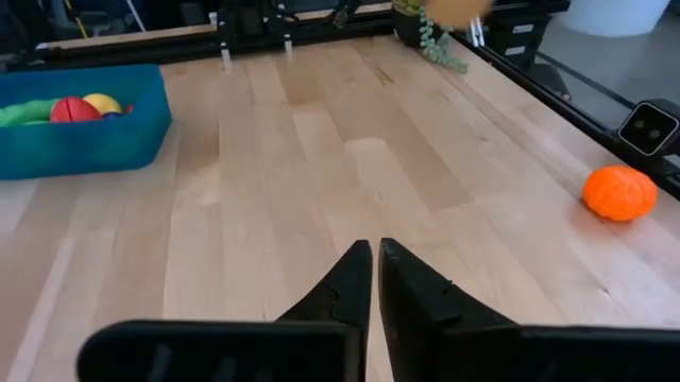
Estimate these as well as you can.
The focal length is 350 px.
Roughly how far is the blue tupperware at pixel x=86, y=143 from pixel x=283, y=126 in the actual scene? In cm, please. Number only. Answer: 20.4
Roughly how far is pixel x=351, y=45 from pixel x=634, y=57 in the actual scene? In cm, please. Number only. Answer: 288.2
Roughly how far is pixel x=164, y=270 from pixel x=196, y=143 in the actual scene? In cm, please. Number only. Answer: 17.7
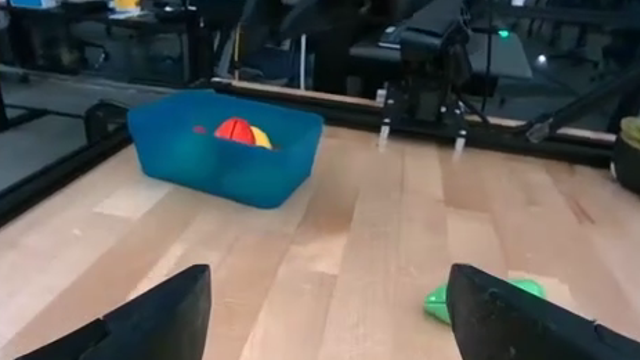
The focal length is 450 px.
Roughly how far is the tupperware at pixel x=226, y=148 from pixel x=181, y=223 in the actual scene? In cm, please. Number only. Answer: 8.1
Roughly how far is pixel x=25, y=290 from pixel x=449, y=72 in the actual scene? In cm, please. Number only. Answer: 56.1
Roughly how far is pixel x=307, y=78 from pixel x=130, y=76 in the actual scene? In cm, please. Number only. Answer: 295.6
